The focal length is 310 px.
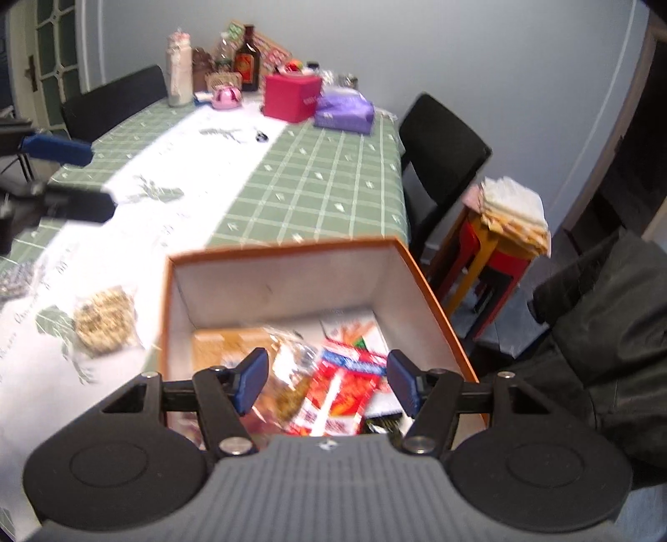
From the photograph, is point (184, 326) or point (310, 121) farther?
point (310, 121)

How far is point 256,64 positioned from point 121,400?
111.9 cm

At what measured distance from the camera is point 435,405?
74mm

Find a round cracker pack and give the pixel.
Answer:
[102, 320]

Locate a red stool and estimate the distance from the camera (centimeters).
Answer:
(496, 250), 89.2 centimeters

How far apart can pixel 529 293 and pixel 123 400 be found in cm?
189.3

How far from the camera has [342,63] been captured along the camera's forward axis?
2.822 ft

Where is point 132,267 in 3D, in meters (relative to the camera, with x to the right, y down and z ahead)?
(-0.270, -0.018, 0.366)

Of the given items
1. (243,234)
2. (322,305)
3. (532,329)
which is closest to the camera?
(322,305)

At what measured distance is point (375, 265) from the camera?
1.050ft

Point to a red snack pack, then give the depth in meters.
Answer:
(337, 396), 0.257 meters

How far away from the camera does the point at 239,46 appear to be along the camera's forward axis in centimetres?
81.8

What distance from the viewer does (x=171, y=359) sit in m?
0.202

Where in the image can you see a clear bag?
[287,375]

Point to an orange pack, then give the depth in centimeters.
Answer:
(221, 345), 25.3 centimeters

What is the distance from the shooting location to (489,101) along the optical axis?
0.858 metres

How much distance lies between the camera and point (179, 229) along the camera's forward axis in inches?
16.71

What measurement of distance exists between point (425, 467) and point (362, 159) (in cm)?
66.6

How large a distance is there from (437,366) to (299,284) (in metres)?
0.152

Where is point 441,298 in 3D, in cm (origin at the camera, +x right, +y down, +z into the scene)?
(41.4, 6.7, 111.7)

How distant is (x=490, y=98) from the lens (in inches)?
33.40

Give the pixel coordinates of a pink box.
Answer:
(292, 97)

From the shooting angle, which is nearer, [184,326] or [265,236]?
[184,326]
